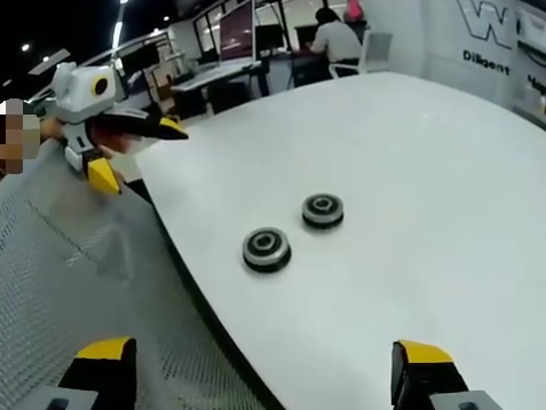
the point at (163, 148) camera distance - 52 cm
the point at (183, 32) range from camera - 429 cm
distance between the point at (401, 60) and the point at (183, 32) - 492 cm
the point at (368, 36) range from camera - 142 cm
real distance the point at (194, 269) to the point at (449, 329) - 24 cm
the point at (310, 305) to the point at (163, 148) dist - 50 cm
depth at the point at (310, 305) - 18 cm
